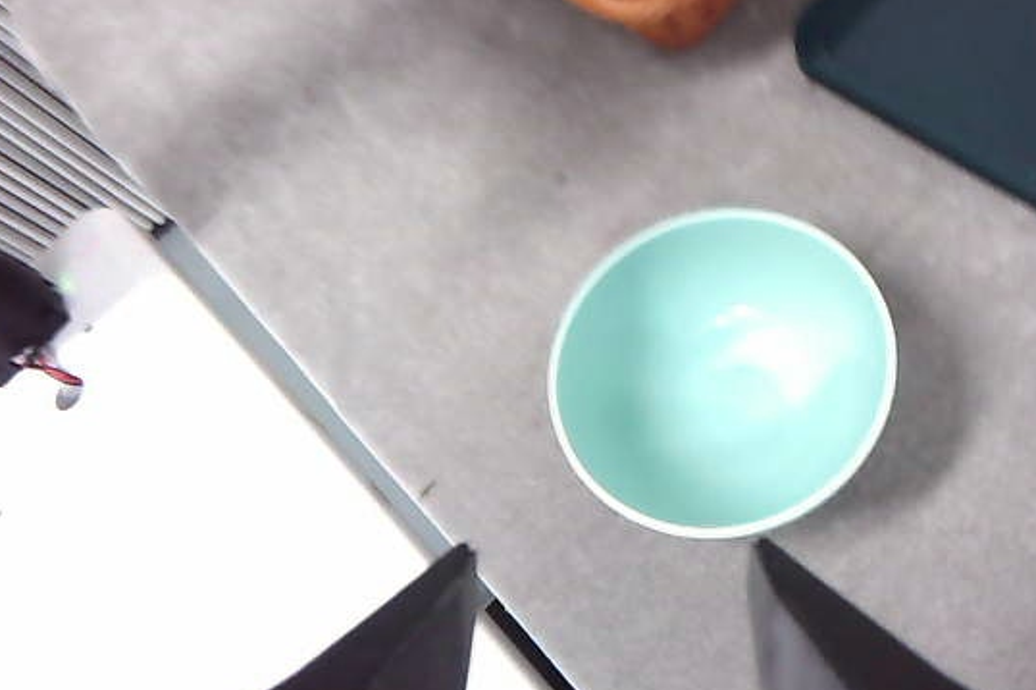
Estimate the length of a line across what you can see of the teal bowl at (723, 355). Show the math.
True span ≈ 12.2 cm
Edge pixels: (549, 373), (894, 373)
Span in pixels = 894 - 549 = 345 px
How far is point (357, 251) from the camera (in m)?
0.439
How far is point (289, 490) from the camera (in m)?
0.397
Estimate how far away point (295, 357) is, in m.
0.427
